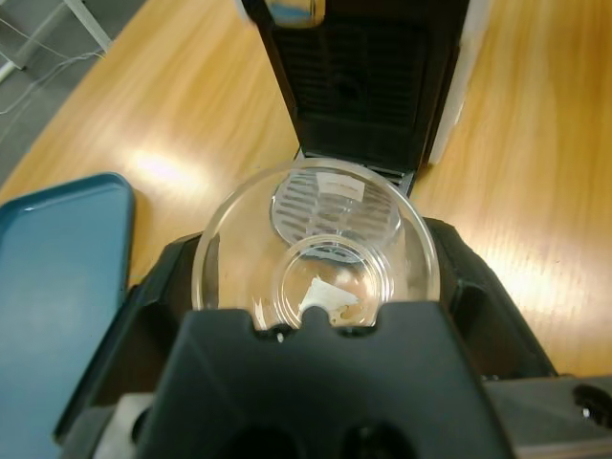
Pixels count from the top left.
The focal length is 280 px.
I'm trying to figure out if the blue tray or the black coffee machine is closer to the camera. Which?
The black coffee machine.

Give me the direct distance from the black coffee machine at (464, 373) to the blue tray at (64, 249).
31.4 centimeters.

